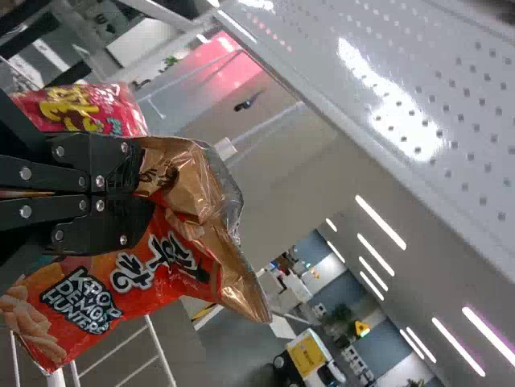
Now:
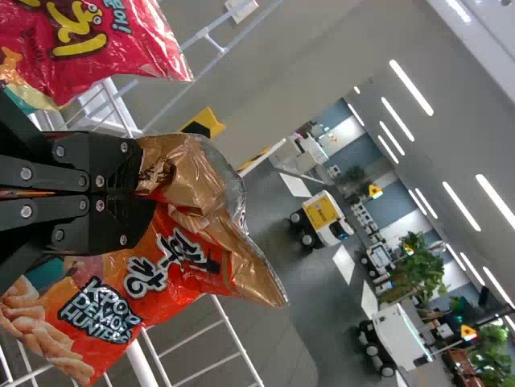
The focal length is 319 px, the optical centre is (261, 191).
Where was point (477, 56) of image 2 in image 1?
[365, 146]
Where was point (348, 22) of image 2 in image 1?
[313, 164]
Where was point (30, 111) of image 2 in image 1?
hidden
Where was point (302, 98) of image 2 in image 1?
[278, 228]
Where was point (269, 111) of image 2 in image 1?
[246, 239]
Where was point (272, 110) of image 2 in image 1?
[250, 239]
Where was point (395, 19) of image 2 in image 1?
[353, 163]
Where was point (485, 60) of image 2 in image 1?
[370, 147]
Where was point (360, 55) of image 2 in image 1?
[328, 191]
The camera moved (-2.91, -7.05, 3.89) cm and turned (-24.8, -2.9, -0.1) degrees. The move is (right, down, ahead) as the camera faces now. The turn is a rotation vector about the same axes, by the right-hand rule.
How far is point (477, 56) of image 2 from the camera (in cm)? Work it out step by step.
Match in image 1: (365, 146)
Lens distortion: small
Without the rotation = (365, 146) rotated by (24.8, 2.9, 0.1) degrees = (404, -17)
Parallax in x = 404 - 477 = -73 px
Pixels from centre = 404 - 261 = 143 px
Depth = (focal length · move right - pixels from centre · move ahead) / parallax = (319 · (-2.91) - 143 · 3.89) / (-73) = (-928.29 - 556.27) / (-73) = -1484.56 / (-73) = 20.3 cm
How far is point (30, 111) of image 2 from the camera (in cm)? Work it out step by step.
Match in image 1: hidden, so can't triangulate
Depth ≈ 25.0 cm
